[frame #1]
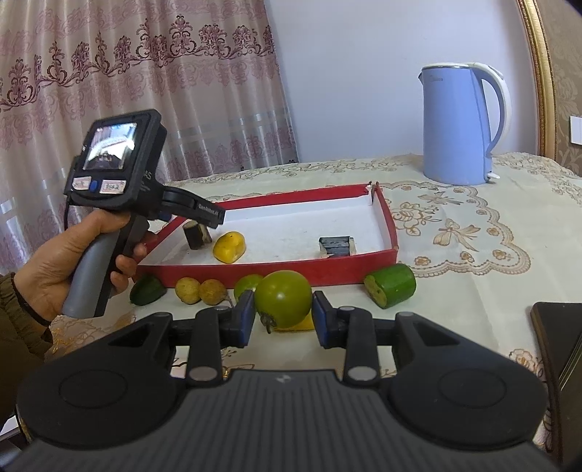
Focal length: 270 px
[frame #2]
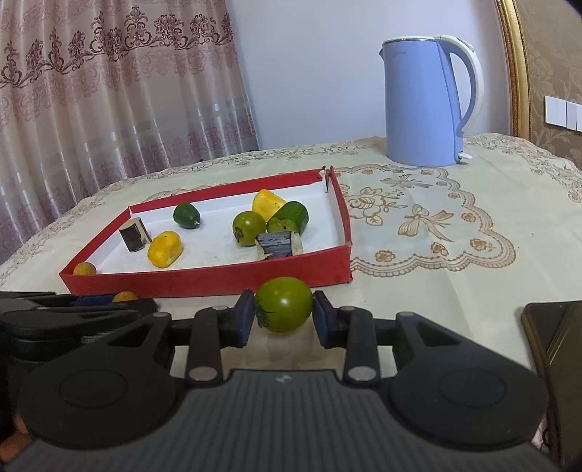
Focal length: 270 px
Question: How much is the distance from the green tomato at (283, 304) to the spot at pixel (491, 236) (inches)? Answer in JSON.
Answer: {"result_in": 8.9}

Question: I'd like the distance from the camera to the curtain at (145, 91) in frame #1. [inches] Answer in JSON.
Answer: {"result_in": 34.9}

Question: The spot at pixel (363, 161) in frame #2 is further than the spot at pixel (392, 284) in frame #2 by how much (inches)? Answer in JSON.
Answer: {"result_in": 11.1}

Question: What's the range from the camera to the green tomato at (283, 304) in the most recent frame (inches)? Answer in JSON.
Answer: {"result_in": 5.0}

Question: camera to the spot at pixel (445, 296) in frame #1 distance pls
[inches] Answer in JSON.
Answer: {"result_in": 7.9}

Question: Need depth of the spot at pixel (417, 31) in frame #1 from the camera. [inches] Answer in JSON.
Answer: {"result_in": 31.7}

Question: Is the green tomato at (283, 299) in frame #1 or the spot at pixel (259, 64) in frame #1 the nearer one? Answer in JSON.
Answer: {"result": "green tomato at (283, 299) in frame #1"}

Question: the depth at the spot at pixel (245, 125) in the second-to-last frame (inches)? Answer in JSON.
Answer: {"result_in": 51.5}

